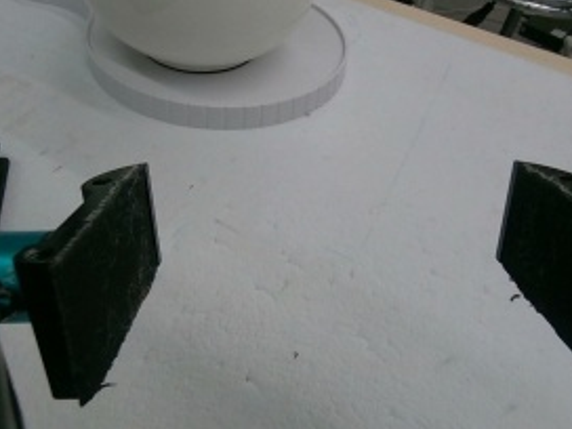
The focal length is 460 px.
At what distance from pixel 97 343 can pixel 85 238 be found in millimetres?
19

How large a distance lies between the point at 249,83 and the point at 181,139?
0.174 feet

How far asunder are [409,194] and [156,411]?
0.154 meters

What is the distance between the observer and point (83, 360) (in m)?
0.077

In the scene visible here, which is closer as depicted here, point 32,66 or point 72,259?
point 72,259

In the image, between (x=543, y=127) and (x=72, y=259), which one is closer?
(x=72, y=259)

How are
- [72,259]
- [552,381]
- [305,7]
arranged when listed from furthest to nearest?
1. [305,7]
2. [552,381]
3. [72,259]

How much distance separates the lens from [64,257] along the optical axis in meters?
0.073

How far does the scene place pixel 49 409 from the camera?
150mm

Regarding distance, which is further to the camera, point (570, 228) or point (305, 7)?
point (305, 7)

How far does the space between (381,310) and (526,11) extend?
0.896 m

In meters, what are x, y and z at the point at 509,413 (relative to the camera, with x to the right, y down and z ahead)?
(0.081, 0.072, 0.163)

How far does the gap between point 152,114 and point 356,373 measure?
17.3 centimetres

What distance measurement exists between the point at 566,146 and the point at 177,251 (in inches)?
9.36

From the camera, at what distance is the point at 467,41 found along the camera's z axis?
1.163 feet

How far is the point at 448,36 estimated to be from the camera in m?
0.356

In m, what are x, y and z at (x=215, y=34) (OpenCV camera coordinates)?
(-0.035, -0.089, 0.226)

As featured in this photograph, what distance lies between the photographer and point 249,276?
7.52 inches

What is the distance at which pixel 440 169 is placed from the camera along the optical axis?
9.78 inches

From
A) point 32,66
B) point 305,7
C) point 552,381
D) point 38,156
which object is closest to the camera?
point 552,381

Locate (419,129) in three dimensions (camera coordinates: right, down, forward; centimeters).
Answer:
(7.9, -5.1, 27.1)

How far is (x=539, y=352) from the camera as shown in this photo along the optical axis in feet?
0.591

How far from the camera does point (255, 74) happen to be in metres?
0.271
